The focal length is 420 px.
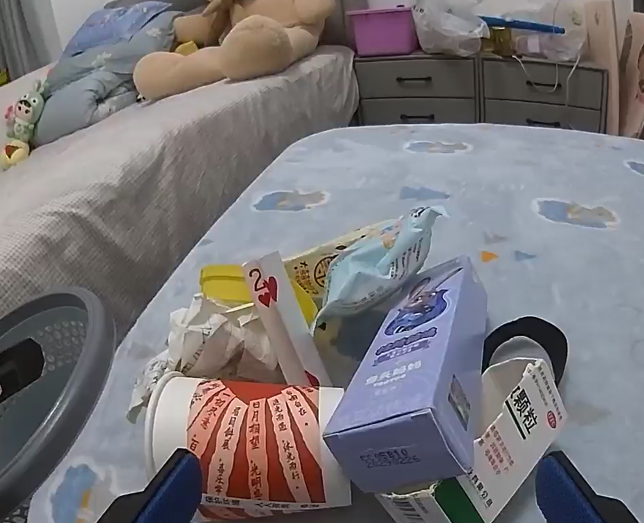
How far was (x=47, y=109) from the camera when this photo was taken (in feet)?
4.578

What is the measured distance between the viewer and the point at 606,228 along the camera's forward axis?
31.3 centimetres

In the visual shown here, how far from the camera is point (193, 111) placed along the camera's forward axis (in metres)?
0.813

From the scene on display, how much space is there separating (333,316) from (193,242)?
1.960 ft

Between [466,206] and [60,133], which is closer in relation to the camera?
[466,206]

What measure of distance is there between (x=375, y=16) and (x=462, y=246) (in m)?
1.347

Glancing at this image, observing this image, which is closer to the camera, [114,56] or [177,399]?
[177,399]

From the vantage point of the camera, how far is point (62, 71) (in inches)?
55.56

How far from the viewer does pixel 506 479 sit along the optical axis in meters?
0.134

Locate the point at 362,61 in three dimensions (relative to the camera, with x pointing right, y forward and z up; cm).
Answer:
(12.9, 143.5, 75.7)

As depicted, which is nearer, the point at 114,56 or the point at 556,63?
the point at 556,63

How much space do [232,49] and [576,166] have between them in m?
0.935

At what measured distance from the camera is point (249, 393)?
16.2cm

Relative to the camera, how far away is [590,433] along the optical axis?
0.166m

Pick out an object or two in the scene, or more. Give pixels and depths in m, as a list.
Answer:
- purple carton (417, 385): 0.129 m
- opened green-and-white medicine box (478, 480): 0.128 m
- yellow lid (228, 284): 0.231 m
- red paper cup (262, 446): 0.143 m

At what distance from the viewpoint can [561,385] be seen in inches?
7.68

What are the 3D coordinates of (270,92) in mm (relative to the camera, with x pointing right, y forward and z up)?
(-137, 986, 429)

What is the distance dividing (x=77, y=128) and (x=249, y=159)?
0.956 meters
